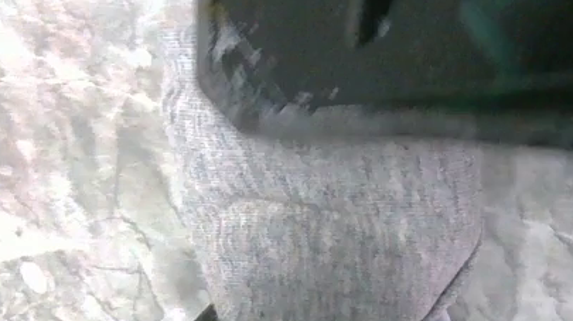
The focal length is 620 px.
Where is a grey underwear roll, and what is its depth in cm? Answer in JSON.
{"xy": [331, 224], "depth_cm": 9.8}
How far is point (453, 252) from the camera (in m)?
0.10
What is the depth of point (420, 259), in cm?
10.0
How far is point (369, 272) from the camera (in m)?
0.10
